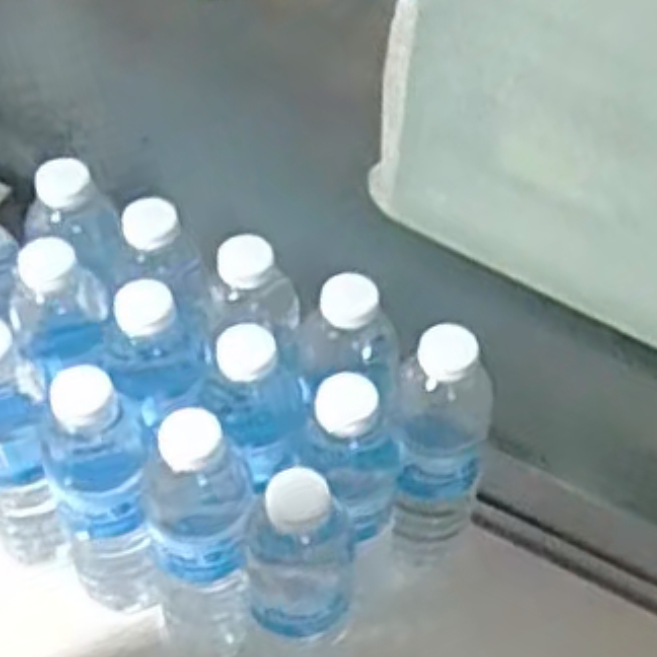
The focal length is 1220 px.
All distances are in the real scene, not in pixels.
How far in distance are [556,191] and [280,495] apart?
199 millimetres

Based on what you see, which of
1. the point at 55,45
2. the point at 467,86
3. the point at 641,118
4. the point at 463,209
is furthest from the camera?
the point at 55,45

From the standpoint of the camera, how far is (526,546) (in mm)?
765

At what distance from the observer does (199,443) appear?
1.959 ft

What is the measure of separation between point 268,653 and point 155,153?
312 millimetres

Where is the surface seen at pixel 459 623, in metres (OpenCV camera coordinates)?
(0.081, 0.184, 0.750)

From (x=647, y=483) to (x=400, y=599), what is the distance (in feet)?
0.59

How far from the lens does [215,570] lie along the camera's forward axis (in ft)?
2.12

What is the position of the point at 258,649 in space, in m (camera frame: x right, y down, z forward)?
(-0.042, 0.195, 0.732)

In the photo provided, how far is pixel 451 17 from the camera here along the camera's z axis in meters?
0.56

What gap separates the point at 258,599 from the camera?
625 mm

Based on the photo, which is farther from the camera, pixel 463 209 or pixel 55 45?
pixel 55 45

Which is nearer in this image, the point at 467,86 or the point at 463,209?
the point at 467,86

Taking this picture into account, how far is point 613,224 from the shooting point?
0.59 m

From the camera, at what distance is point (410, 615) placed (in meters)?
0.74

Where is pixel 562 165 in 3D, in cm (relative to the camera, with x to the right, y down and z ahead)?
(11.1, -7.7, 58.1)

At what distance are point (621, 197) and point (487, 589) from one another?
0.30 m

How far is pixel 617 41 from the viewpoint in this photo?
0.51 metres

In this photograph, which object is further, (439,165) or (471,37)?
(439,165)

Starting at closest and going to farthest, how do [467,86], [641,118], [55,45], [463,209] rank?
[641,118]
[467,86]
[463,209]
[55,45]

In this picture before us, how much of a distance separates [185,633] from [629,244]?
352 mm

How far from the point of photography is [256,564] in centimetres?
61.6

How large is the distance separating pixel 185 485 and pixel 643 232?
270 millimetres
